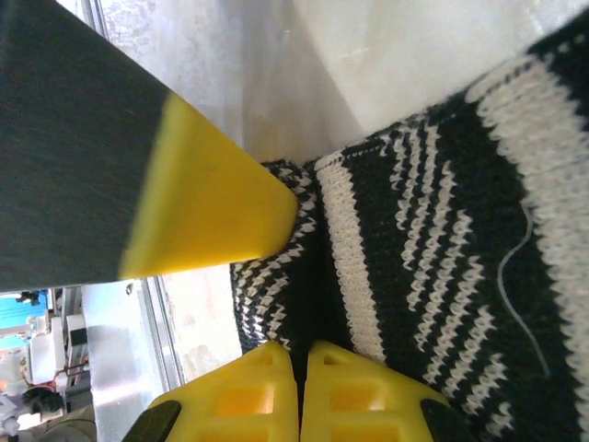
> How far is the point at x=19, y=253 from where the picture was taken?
63 mm.
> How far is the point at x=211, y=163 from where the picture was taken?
70 mm.
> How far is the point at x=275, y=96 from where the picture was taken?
120 mm.
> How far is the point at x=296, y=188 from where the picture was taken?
93 mm.
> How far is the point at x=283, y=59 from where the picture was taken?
115 mm.
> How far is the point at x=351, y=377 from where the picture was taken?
72 mm.
